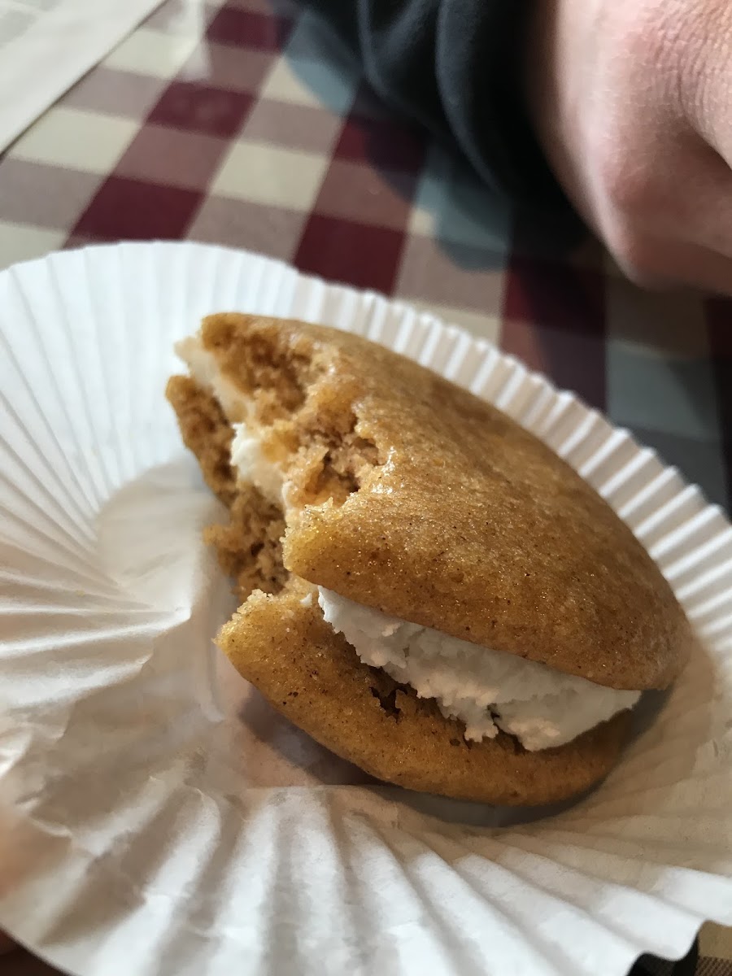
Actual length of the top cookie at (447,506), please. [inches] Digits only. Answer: 2.7
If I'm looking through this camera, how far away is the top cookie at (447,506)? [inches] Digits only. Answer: 4.8
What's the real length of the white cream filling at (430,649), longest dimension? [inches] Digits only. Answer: 2.5
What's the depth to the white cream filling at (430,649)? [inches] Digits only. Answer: 4.9
